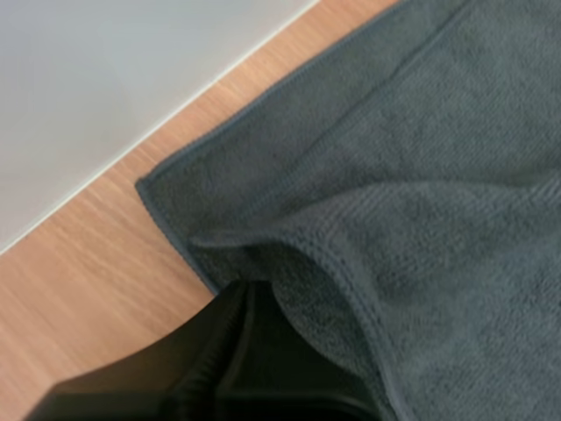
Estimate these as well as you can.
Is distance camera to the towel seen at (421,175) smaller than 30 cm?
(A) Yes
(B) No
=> A
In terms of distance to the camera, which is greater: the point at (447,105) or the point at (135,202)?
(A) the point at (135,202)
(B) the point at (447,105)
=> B
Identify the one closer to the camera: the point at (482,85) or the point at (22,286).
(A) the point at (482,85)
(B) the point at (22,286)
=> B
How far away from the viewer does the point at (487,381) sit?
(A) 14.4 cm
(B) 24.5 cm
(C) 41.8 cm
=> A
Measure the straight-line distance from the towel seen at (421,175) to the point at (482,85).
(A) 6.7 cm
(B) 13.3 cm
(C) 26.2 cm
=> A
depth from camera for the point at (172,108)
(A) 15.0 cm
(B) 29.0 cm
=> A
